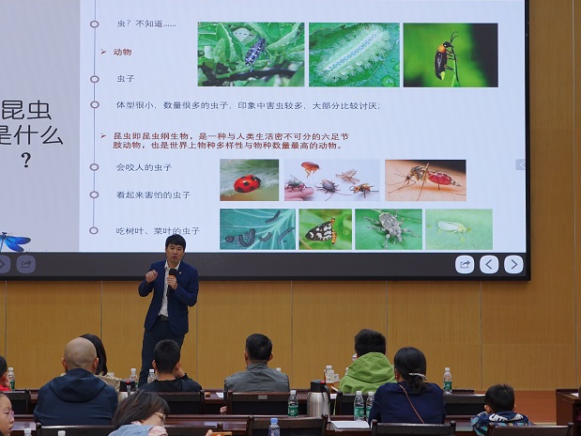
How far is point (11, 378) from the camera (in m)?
8.141
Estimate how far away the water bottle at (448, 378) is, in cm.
842.0
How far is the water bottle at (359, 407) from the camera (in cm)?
722.1
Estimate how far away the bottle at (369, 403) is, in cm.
697.1
